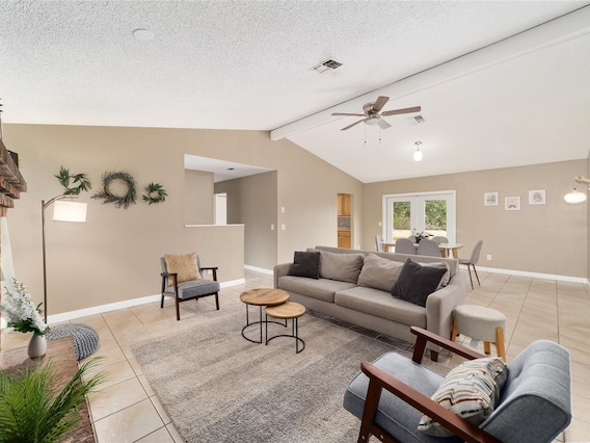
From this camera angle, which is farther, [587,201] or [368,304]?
[587,201]

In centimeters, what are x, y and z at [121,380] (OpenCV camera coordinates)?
(-142, 129, 221)

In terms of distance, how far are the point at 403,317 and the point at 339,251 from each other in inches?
67.5

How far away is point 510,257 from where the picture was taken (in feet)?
21.2

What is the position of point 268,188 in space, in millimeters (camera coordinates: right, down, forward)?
(-615, -741, 6317)

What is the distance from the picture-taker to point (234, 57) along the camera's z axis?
8.01 feet

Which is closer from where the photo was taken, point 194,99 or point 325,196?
point 194,99

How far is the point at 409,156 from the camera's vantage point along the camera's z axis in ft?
21.3

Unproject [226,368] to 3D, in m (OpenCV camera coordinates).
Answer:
(-0.59, 1.27, 2.39)

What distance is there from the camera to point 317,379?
2270mm

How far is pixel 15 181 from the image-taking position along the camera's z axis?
1.65 m

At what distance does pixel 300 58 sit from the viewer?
8.77 feet

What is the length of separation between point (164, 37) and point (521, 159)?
22.7ft

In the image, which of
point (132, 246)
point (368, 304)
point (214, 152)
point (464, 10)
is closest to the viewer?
point (464, 10)

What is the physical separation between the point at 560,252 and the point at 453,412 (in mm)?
6669

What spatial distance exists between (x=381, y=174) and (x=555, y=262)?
13.3ft

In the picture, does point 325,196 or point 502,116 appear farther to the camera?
point 325,196

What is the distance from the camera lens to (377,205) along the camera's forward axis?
28.1 feet

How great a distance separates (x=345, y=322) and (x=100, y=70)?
3558 millimetres

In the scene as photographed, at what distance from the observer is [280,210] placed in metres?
6.22

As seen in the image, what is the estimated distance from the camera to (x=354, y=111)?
167 inches

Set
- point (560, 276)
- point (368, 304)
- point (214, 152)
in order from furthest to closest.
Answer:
point (560, 276) → point (214, 152) → point (368, 304)

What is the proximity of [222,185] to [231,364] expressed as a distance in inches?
232
